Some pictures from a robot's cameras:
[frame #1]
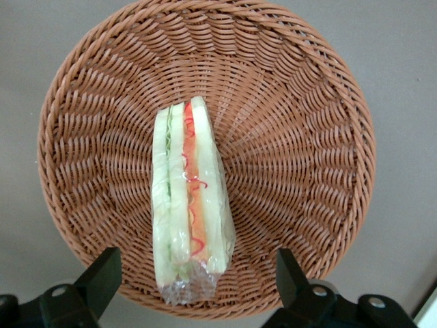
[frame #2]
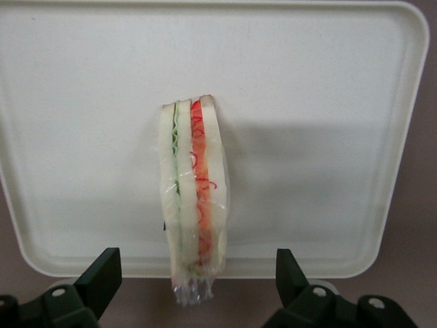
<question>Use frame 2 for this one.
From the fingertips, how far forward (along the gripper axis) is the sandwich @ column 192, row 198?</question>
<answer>approx. 1.2 inches</answer>
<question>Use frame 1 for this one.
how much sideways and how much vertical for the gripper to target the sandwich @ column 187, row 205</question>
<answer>0.4 inches left / 0.9 inches up</answer>
